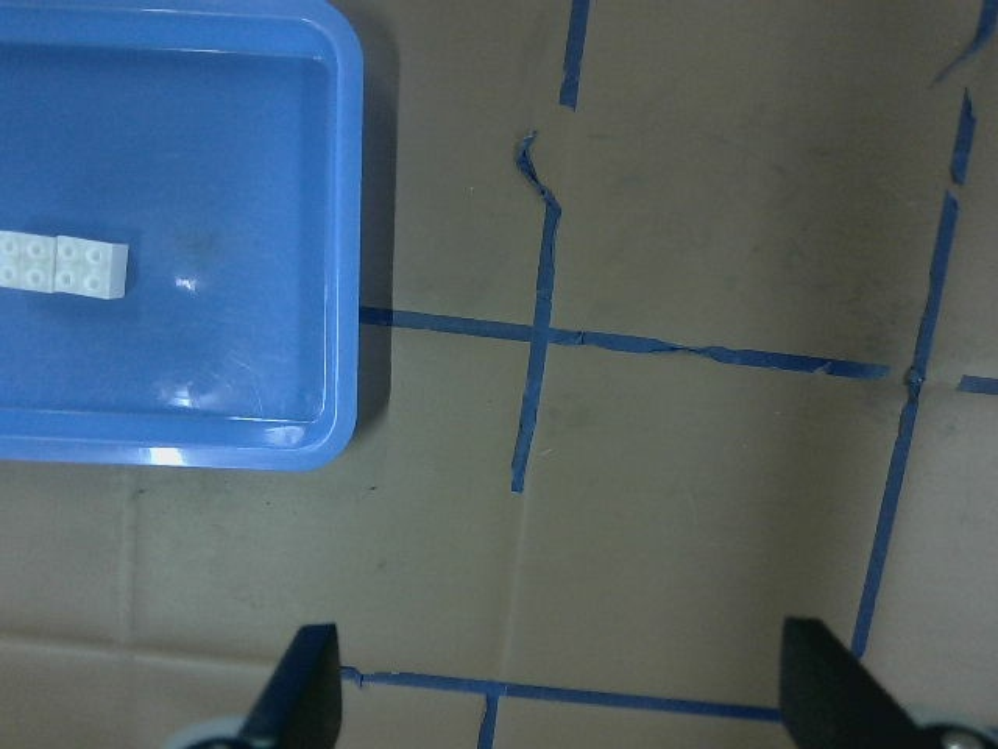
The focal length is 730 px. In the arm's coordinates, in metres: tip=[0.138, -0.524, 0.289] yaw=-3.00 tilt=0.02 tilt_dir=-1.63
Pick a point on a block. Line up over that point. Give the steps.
Block: pixel (91, 269)
Spot straight below the gripper: (521, 424)
Offset right in the picture ≈ -0.247 m
Offset up in the picture ≈ 0.100 m
Picture right, in the arm's axes = (cos(yaw), sin(yaw)) = (cos(-3.00), sin(-3.00)) = (-0.990, -0.141)
Picture up, in the arm's axes = (-sin(yaw), cos(yaw)) = (0.141, -0.990)
Move = offset right × picture right + offset up × picture up = -0.247 × (-0.990, -0.141) + 0.100 × (0.141, -0.990) = (0.259, -0.064) m
Goal = tip + move = (0.138, -0.524) + (0.259, -0.064) = (0.397, -0.588) m
Length of the move = √(0.259² + (-0.064)²) = 0.267 m
Already lined up (within 0.02 m)? 0.267 ≥ 0.02, so no
